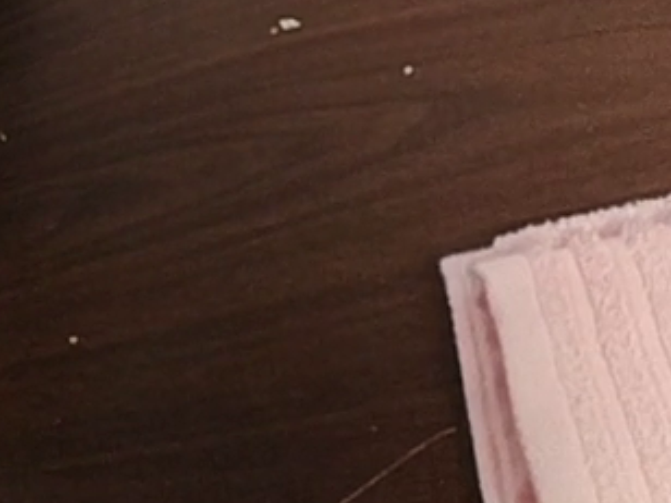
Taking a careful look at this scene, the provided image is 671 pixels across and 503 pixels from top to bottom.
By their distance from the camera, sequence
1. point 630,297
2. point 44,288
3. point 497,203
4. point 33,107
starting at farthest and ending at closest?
point 33,107, point 44,288, point 497,203, point 630,297

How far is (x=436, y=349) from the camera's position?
0.648 ft

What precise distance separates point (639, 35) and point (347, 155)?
111 millimetres

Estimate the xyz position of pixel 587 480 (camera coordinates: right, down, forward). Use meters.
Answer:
(0.064, 0.056, 0.170)

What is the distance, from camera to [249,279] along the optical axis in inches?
8.72

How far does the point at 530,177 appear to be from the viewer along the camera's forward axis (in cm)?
21.7

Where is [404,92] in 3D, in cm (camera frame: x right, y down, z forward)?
(2.4, -5.3, 24.4)

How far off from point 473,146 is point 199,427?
0.119 meters

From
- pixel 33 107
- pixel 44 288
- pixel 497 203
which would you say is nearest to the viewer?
pixel 497 203

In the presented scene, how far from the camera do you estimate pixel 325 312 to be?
0.211 m

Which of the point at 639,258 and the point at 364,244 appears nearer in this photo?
the point at 639,258

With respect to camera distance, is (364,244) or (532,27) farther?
(532,27)

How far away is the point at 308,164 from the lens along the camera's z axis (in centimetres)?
23.8

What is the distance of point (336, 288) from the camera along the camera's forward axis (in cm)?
21.4

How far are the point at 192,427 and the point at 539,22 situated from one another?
0.179m

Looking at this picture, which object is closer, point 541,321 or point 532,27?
point 541,321

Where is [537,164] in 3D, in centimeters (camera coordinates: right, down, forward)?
(6.2, -2.7, 21.9)

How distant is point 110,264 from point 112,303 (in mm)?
15

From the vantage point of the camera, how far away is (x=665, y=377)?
0.584ft

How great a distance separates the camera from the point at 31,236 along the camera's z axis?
251mm

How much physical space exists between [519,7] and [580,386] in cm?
14.1

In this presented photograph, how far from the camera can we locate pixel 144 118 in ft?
0.874

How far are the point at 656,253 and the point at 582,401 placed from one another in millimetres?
49
